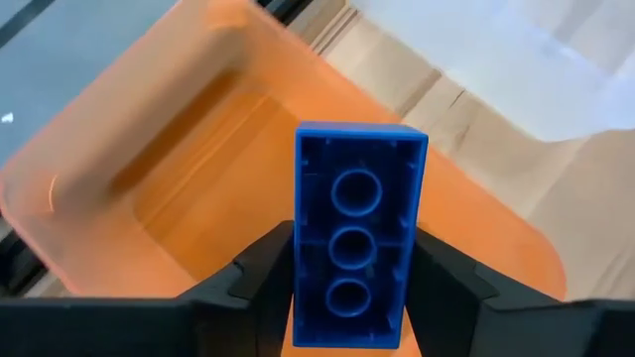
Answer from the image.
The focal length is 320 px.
Query: To avoid the orange bin located at (159, 170), does the gripper go right or left?
Result: right
Query: camera-relative depth of the orange bin located at (159, 170) versus the blue block located at (358, 233): farther or closer?
Result: farther
Query: To get the orange bin located at (159, 170) over to the blue block located at (358, 233), would it have to go right or left in the image?
Result: right
Query: Gripper should close in on the blue block located at (358, 233). Down or up in the image?
Result: up
Query: To get to the blue block located at (358, 233), what vertical direction in the photo does the orange bin located at (159, 170) need to move in?
Result: down
